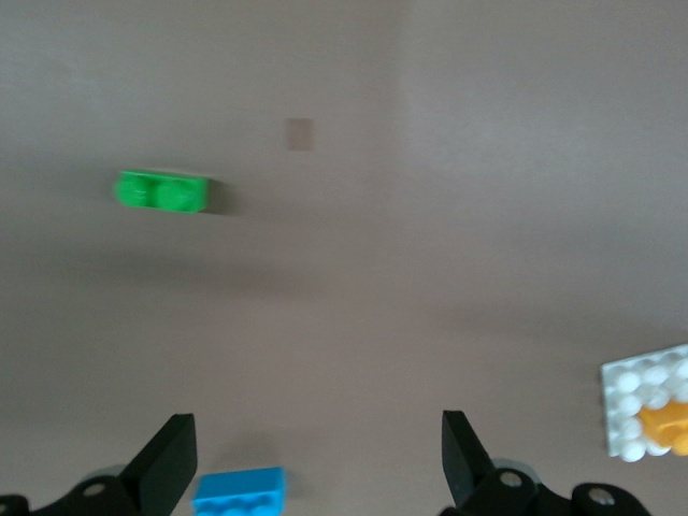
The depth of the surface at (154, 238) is 42.0cm.
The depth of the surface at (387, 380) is 47.2cm.
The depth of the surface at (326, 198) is 41.9cm.
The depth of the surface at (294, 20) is 37.6cm.
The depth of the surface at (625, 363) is 47.4cm.
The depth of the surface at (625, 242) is 44.7cm.
